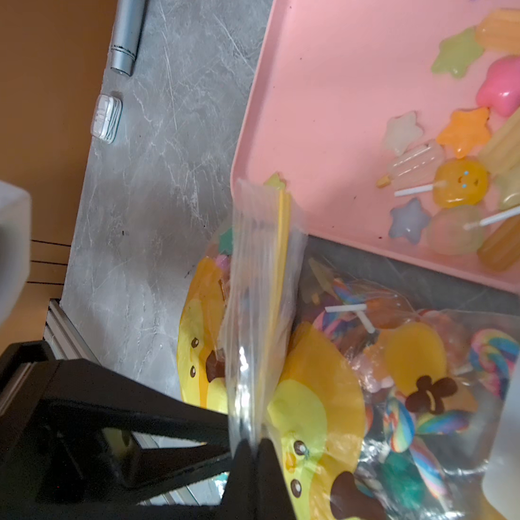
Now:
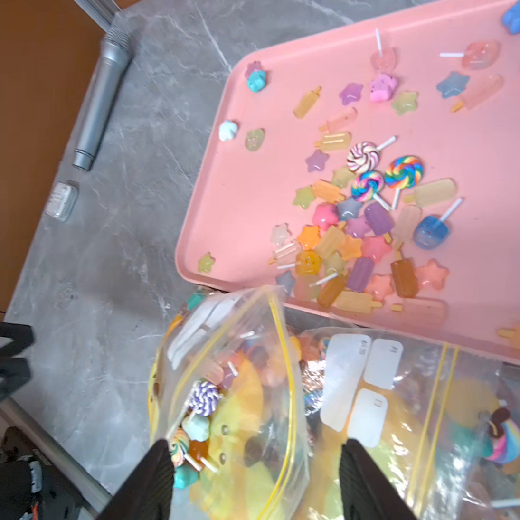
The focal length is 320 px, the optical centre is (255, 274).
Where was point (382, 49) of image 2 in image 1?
out of view
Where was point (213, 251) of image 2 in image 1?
[286, 171]
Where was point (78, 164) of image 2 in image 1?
[118, 66]
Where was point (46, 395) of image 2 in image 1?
[107, 338]
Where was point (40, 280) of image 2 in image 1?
[95, 214]
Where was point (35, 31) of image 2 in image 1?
out of view
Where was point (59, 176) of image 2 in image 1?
[103, 89]
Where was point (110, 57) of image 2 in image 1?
out of view
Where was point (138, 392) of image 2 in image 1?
hidden
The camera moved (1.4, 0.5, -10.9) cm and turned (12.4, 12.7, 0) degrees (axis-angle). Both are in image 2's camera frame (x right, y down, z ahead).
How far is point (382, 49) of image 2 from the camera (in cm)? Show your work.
In image 1: out of view, so can't triangulate
Depth: about 30.2 cm
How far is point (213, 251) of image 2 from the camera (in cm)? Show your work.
In image 1: (286, 171)
Lens distortion: small, but non-square pixels can throw off triangulation
Depth: about 35.1 cm
